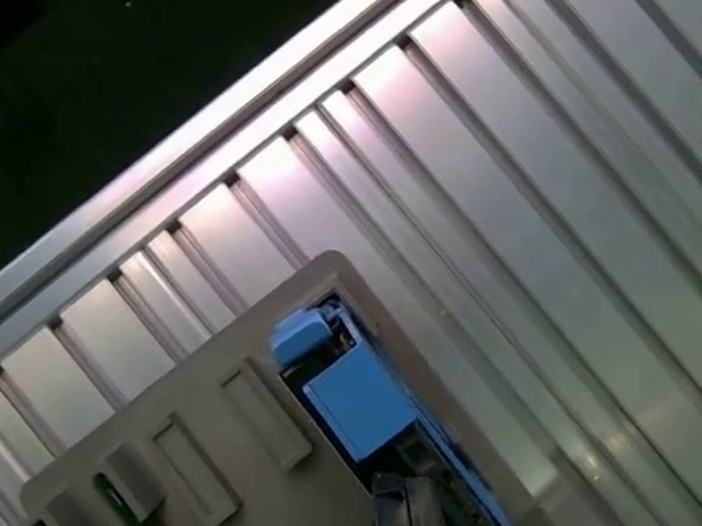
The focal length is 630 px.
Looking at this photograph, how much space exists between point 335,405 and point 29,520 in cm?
21.1

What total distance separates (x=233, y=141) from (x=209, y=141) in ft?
0.043

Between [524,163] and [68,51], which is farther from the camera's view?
[68,51]

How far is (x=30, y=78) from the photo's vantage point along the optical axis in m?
1.132

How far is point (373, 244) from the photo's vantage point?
33.3 cm

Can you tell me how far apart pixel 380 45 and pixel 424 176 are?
7.5 cm

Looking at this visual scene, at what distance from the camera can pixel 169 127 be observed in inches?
44.37

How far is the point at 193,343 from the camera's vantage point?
1.084 ft

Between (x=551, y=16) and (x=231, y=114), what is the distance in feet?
0.596

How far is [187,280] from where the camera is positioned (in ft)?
1.088

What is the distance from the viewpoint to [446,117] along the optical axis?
33.3cm

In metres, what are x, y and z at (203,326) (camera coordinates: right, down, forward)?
(-0.077, 0.033, 0.331)

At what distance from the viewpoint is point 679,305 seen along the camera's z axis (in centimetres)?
33.2

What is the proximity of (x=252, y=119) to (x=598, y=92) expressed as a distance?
189mm

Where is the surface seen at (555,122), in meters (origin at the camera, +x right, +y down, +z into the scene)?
(0.111, -0.076, 0.334)

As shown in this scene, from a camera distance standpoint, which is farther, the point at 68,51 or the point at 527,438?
the point at 68,51

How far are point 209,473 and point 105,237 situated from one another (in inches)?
5.25

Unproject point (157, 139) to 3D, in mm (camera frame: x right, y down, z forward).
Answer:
(-349, -223, 1127)

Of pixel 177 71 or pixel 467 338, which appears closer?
pixel 467 338

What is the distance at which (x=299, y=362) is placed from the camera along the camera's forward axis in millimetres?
176

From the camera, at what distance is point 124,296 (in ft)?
1.092
